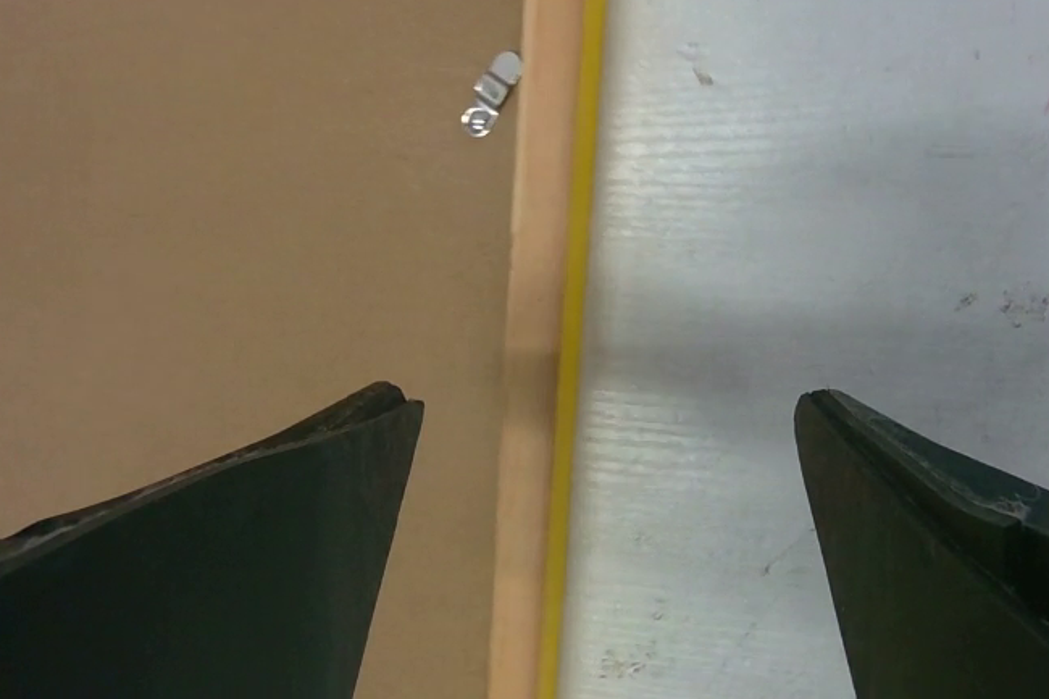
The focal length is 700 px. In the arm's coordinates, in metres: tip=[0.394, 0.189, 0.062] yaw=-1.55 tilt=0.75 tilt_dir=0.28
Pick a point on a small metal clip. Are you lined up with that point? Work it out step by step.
Small metal clip: at (494, 84)
Where the gripper would land if lowered straight down: (644, 352)
Offset right in the image ~ -0.041 m
Offset up in the image ~ 0.073 m
Image right, in the arm's axes = (cos(yaw), sin(yaw)) = (cos(-1.55), sin(-1.55)) = (0.021, -1.000)
Image up, in the arm's axes = (-sin(yaw), cos(yaw)) = (1.000, 0.021)
Move = offset right * image right + offset up * image up = -0.041 * (0.021, -1.000) + 0.073 * (1.000, 0.021) = (0.072, 0.043) m
Target = tip + move = (0.394, 0.189) + (0.072, 0.043) = (0.466, 0.232) m
Distance to move = sqrt(0.072**2 + 0.043**2) = 0.084 m
Lined up (within 0.02 m)? 0.084 >= 0.02, so no
